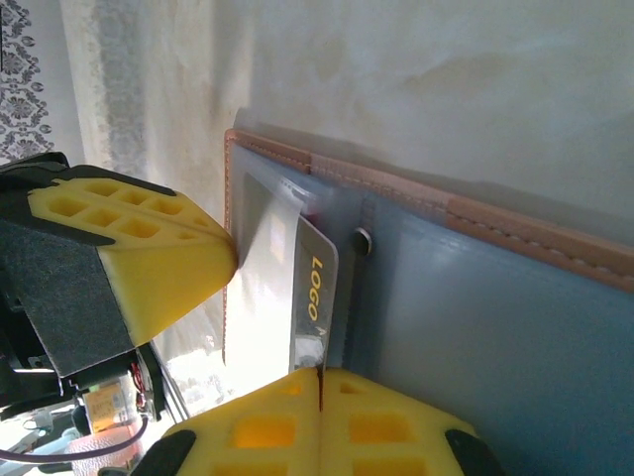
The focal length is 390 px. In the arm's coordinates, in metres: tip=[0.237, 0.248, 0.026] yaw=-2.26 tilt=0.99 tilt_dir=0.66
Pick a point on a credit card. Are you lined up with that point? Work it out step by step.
Credit card: pixel (315, 284)
Spot straight below the gripper: (357, 373)
Error right in the picture ≈ -0.005 m
Error up in the picture ≈ 0.025 m
Picture right, in the arm's axes = (cos(yaw), sin(yaw)) = (cos(-2.26), sin(-2.26)) = (-0.636, -0.772)
Picture up, in the arm's axes = (-sin(yaw), cos(yaw)) = (0.772, -0.636)
Move = error right * picture right + error up * picture up = -0.005 * (-0.636, -0.772) + 0.025 * (0.772, -0.636) = (0.022, -0.012) m
Goal = tip + move = (0.237, 0.248) + (0.022, -0.012) = (0.259, 0.236) m
Distance to move = sqrt(0.022^2 + (-0.012)^2) = 0.025 m
Lined up (within 0.02 m)? 0.025 >= 0.02, so no
